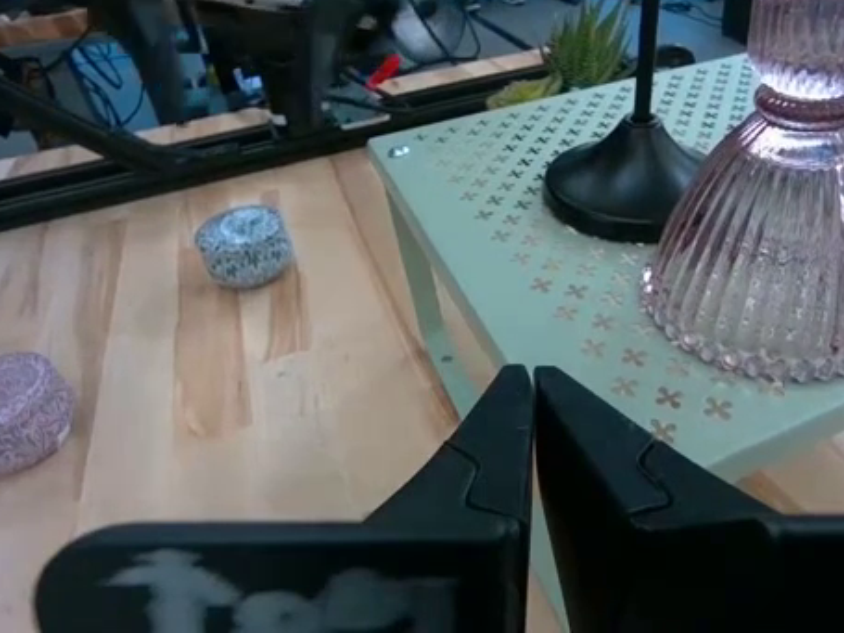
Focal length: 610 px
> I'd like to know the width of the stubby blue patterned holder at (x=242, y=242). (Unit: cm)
6.0 centimetres.
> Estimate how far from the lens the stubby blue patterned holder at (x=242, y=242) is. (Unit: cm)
41.4 centimetres.
